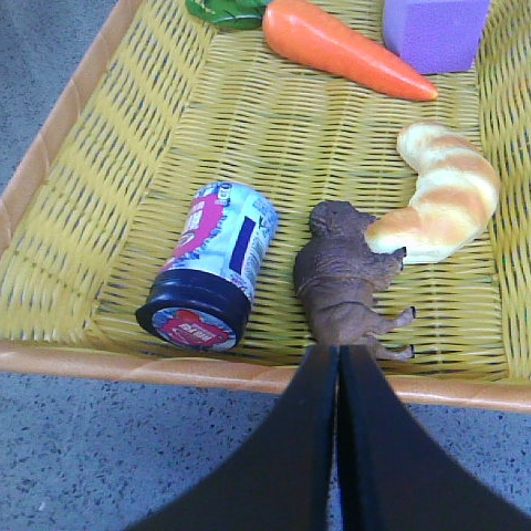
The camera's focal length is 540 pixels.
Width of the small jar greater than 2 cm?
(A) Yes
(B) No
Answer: A
